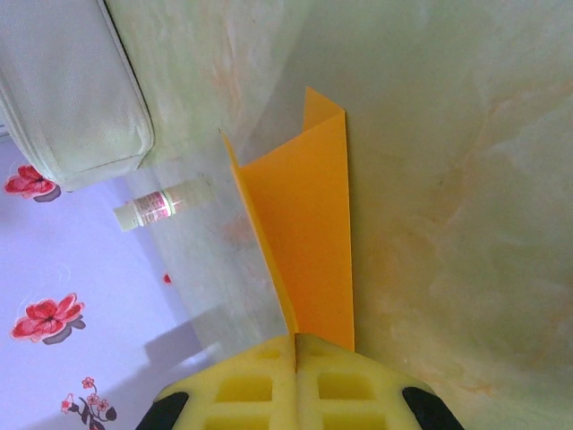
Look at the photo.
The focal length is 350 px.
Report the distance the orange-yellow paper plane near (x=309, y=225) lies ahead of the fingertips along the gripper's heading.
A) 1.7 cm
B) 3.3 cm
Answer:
B
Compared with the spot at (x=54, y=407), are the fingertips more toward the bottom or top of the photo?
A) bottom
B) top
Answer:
B
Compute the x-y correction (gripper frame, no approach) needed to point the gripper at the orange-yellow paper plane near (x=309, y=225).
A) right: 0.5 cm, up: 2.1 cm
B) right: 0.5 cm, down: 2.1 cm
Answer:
A
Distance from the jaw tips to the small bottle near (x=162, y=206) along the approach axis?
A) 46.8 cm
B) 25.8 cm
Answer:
B
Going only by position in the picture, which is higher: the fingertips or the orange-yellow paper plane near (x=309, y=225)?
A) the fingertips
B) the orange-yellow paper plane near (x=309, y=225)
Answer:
B
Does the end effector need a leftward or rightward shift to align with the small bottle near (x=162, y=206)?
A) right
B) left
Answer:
B
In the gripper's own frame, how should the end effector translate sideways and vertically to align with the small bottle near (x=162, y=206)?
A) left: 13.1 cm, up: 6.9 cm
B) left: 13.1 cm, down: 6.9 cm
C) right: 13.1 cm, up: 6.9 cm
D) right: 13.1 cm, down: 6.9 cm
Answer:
B
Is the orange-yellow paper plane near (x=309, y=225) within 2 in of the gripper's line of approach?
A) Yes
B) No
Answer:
A
